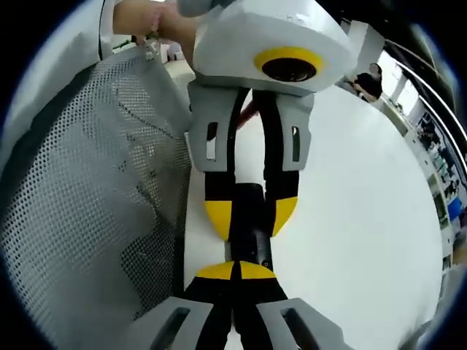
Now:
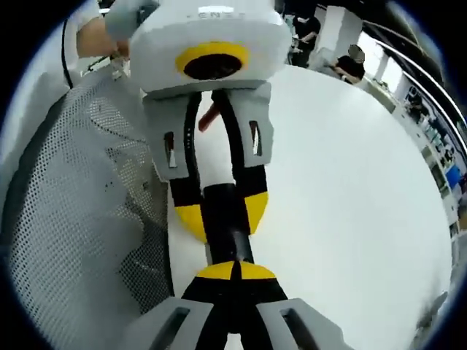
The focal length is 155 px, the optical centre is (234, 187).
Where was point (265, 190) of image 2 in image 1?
[295, 195]
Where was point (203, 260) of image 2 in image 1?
[221, 258]
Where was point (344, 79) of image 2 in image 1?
[361, 96]
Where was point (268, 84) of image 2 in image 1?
[312, 95]
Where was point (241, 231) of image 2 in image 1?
[263, 233]
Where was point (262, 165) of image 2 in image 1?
[297, 170]
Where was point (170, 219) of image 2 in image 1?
[190, 211]
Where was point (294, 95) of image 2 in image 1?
[317, 107]
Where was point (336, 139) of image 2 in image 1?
[353, 156]
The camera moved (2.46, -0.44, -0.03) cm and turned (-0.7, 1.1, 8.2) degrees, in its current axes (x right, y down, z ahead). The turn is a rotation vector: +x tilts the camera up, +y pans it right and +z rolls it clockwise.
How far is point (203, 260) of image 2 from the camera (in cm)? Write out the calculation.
In image 1: (221, 258)
Lens distortion: too large to triangulate
Depth by eye ≈ 13.8 cm
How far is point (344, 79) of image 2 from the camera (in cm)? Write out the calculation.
In image 1: (361, 96)
Lens distortion: too large to triangulate
Depth by eye ≈ 115.1 cm
